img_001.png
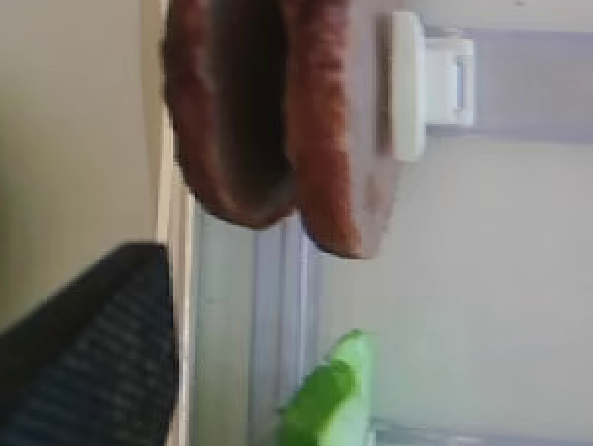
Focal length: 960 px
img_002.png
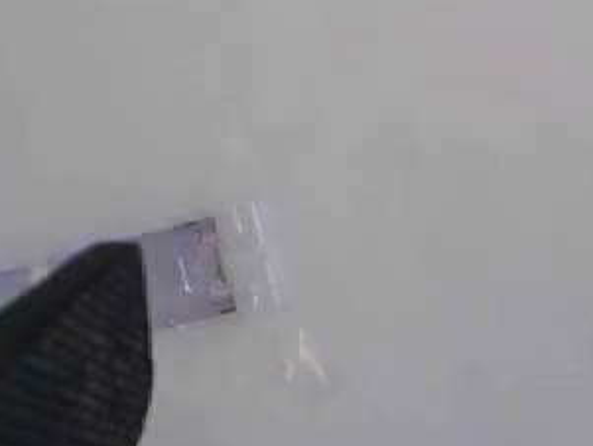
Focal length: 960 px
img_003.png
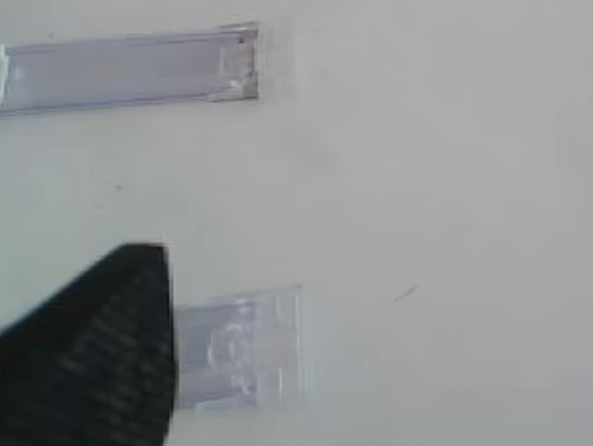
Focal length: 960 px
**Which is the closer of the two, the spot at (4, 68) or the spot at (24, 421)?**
The nearer one is the spot at (24, 421).

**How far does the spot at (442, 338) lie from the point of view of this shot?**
Roughly 33.3 centimetres from the viewpoint.

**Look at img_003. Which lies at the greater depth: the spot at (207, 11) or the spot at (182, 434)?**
The spot at (207, 11) is further away.

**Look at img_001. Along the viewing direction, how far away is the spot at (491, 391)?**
Looks like 30.1 centimetres.

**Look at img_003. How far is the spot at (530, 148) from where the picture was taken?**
It's about 36.8 centimetres away.

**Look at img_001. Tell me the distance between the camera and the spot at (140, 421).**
The depth is 11.6 centimetres.

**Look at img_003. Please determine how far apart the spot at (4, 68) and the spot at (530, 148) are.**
I'd say 21.5 centimetres.

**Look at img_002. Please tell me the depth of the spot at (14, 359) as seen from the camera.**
9.5 centimetres, roughly.

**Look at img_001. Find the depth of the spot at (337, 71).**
About 20.3 centimetres from the camera.

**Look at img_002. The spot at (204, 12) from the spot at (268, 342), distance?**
Roughly 11.7 centimetres in a straight line.

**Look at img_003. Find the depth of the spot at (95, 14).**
It's about 42.3 centimetres away.

